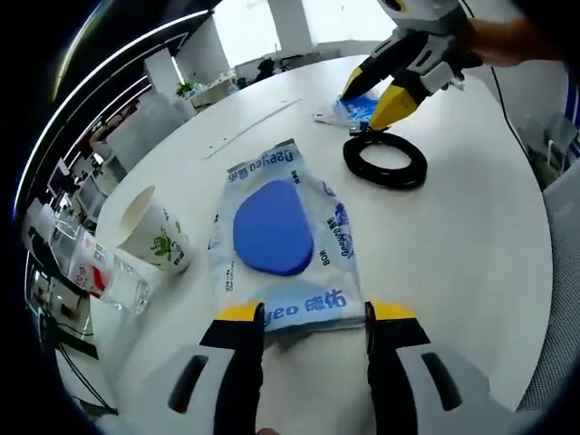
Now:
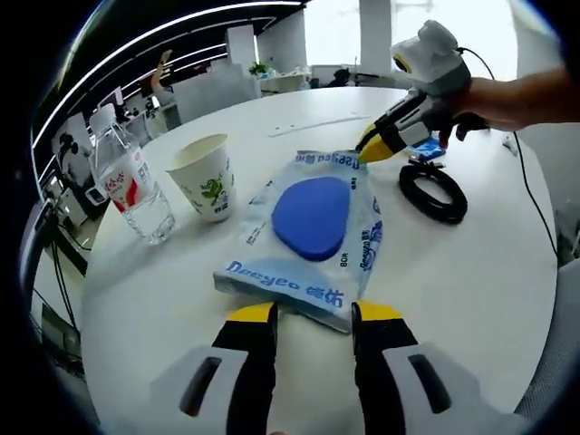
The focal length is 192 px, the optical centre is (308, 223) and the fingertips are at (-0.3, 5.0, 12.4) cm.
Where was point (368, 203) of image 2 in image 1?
[319, 190]
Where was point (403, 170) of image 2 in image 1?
[346, 146]
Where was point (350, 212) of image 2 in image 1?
[304, 207]
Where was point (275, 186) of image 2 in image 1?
[223, 218]
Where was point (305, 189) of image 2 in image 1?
[253, 206]
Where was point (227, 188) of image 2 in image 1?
[175, 237]
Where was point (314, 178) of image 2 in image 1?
[256, 190]
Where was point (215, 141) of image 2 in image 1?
[146, 198]
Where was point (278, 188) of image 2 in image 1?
[226, 219]
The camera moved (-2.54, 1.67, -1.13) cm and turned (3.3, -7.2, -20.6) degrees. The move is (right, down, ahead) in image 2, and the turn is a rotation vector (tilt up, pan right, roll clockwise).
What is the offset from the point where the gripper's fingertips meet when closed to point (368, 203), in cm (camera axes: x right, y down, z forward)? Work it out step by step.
Same point in image 1: (319, 190)
Lens distortion: too large to triangulate
Depth by eye ≈ 19.7 cm
Right of the camera ≈ 6.4 cm
Down from the camera ≈ -2.1 cm
Offset = (right, down, depth) − fingertips = (6.4, -2.1, 19.7) − (-0.3, 5.0, 12.4) = (6.7, -7.1, 7.3) cm
Between the fingers? no
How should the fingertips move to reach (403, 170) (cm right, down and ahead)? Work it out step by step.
Same point in image 1: (346, 146)
Lens distortion: too large to triangulate
Depth by eye ≈ 22.7 cm
Right of the camera ≈ 12.7 cm
Down from the camera ≈ -7.0 cm
Offset = (right, down, depth) − fingertips = (12.7, -7.0, 22.7) − (-0.3, 5.0, 12.4) = (13.0, -12.0, 10.3) cm
Between the fingers? no
